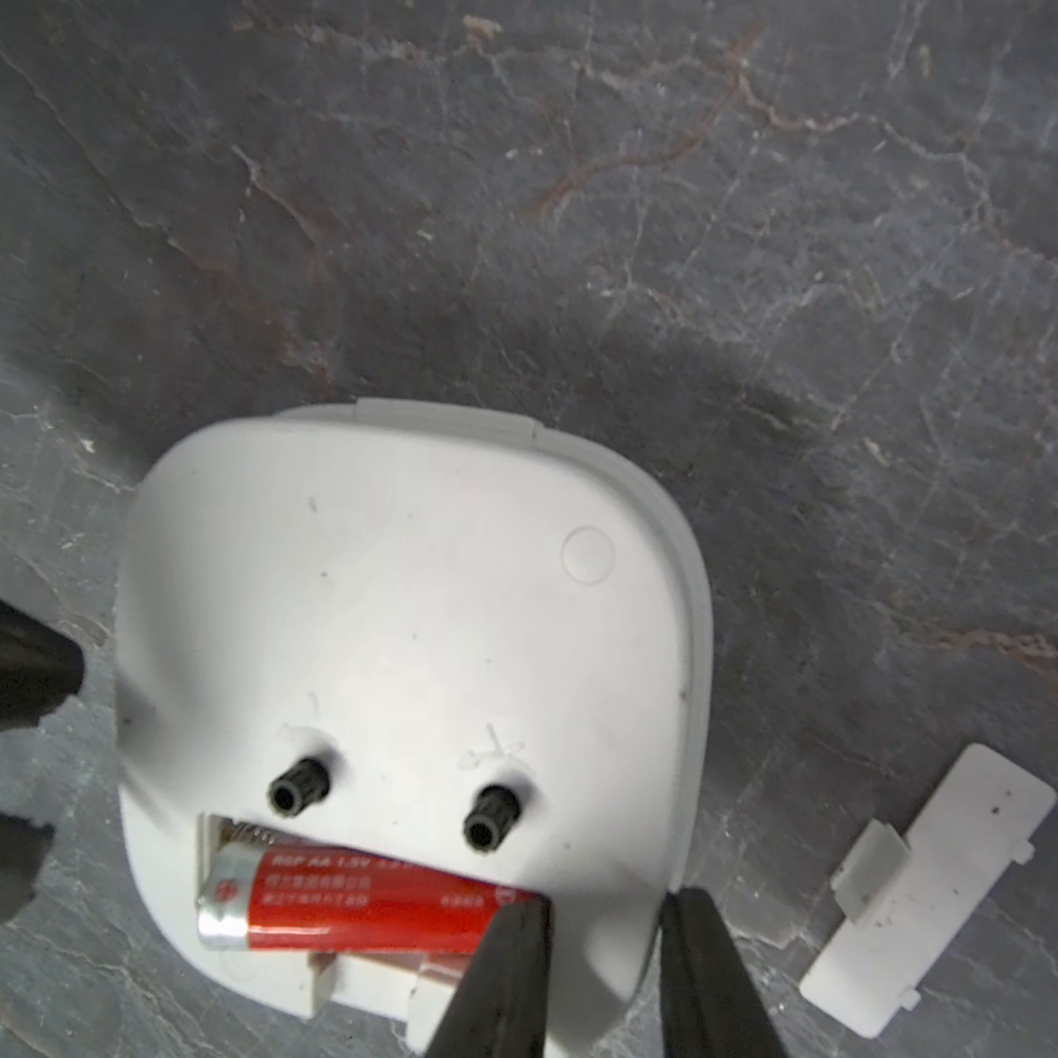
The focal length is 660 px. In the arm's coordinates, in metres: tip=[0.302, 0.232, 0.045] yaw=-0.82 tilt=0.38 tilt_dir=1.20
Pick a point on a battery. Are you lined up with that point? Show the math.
Battery: at (285, 897)
Spot straight below the gripper: (607, 950)
Offset right in the image ~ -0.047 m
Offset up in the image ~ 0.005 m
Image right, in the arm's axes = (cos(yaw), sin(yaw)) = (cos(-0.82), sin(-0.82)) = (0.682, -0.731)
Image up, in the arm's axes = (-sin(yaw), cos(yaw)) = (0.731, 0.682)
Move = offset right * image right + offset up * image up = -0.047 * (0.682, -0.731) + 0.005 * (0.731, 0.682) = (-0.028, 0.038) m
New position = tip + move = (0.302, 0.232) + (-0.028, 0.038) = (0.274, 0.270) m
Distance to move = sqrt((-0.028)**2 + 0.038**2) = 0.047 m
Lined up (within 0.02 m)? 0.047 >= 0.02, so no
